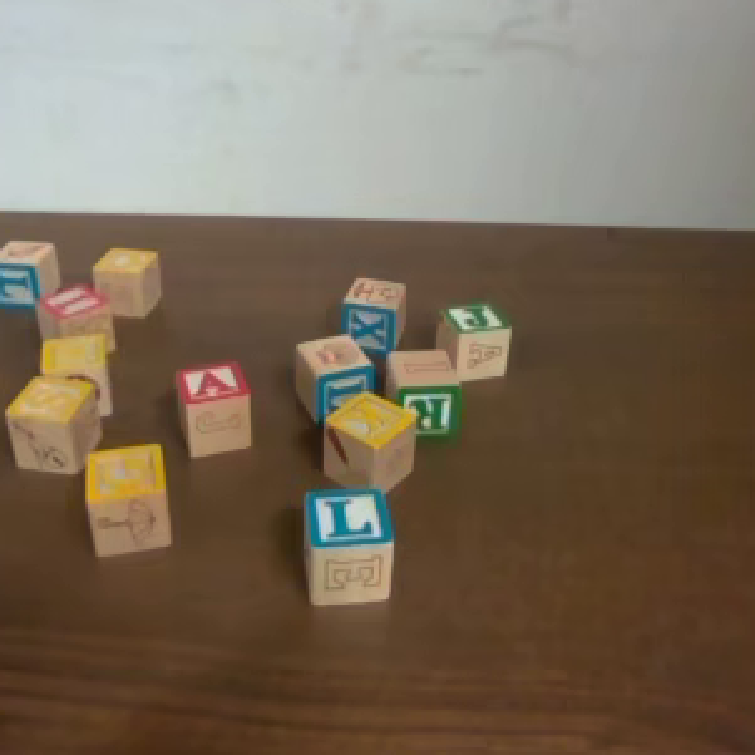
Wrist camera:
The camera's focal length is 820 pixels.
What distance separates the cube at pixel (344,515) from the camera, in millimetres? About 302 mm from the camera.
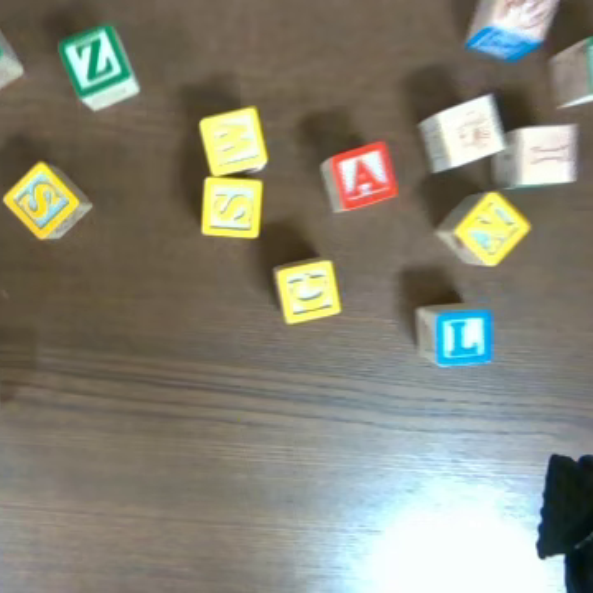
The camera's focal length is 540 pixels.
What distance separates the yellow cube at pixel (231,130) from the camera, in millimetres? About 281 mm from the camera.
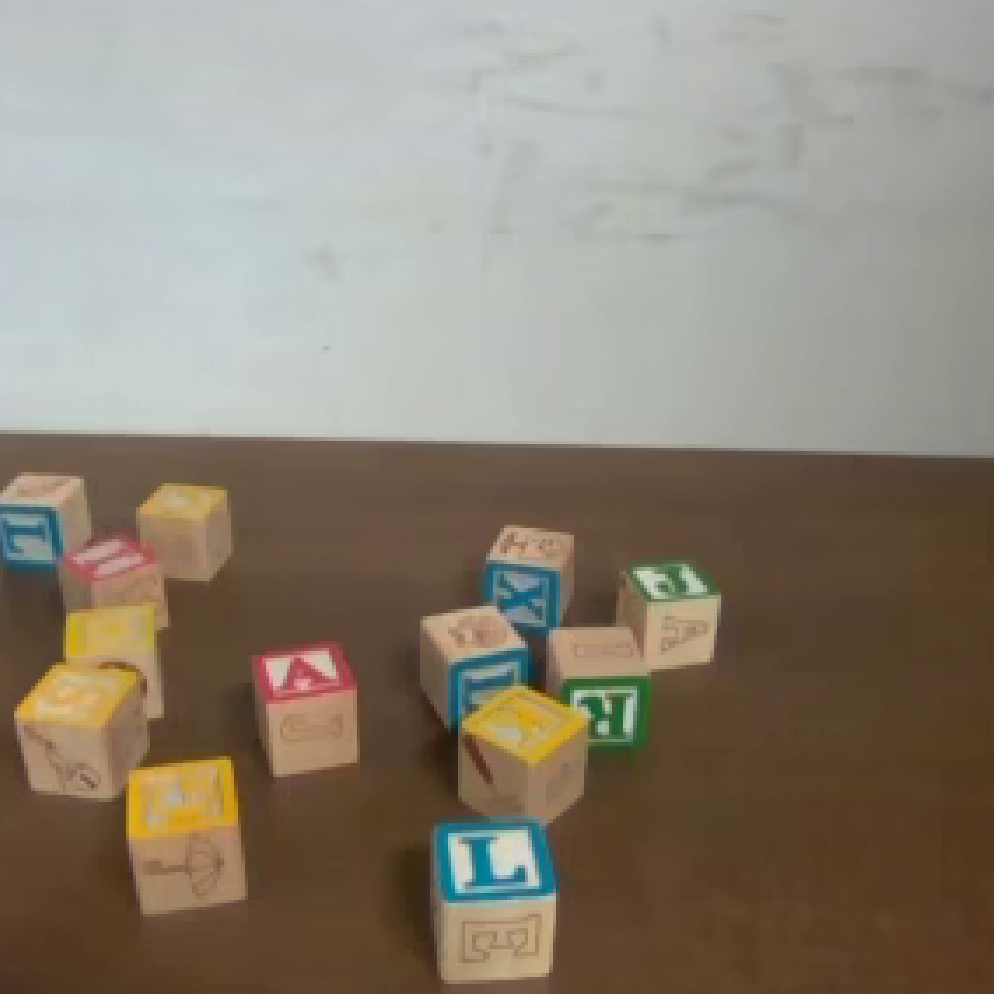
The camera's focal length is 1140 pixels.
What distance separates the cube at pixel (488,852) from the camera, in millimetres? About 304 mm from the camera.
